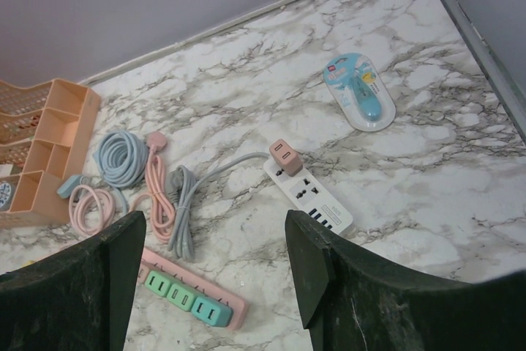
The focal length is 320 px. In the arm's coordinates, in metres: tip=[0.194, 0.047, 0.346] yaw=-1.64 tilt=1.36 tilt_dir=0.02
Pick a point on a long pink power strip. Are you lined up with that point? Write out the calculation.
Long pink power strip: at (169, 267)
Spot straight below the gripper: (319, 293)
Error right in the picture: about -0.221 m
Error up in the picture: about 0.047 m
Picture right, in the arm's axes = (cos(yaw), sin(yaw)) = (cos(-1.64), sin(-1.64)) = (-0.069, -0.998)
Picture up, in the arm's axes = (-sin(yaw), cos(yaw)) = (0.998, -0.069)
Move = error right * picture right + error up * picture up = -0.221 * (-0.069, -0.998) + 0.047 * (0.998, -0.069) = (0.062, 0.217) m
New position = tip + move = (0.194, 0.047) + (0.062, 0.217) = (0.256, 0.264) m
Length of the move = sqrt(0.062^2 + 0.217^2) = 0.226 m
Lined up (within 0.02 m)? 0.226 >= 0.02, so no
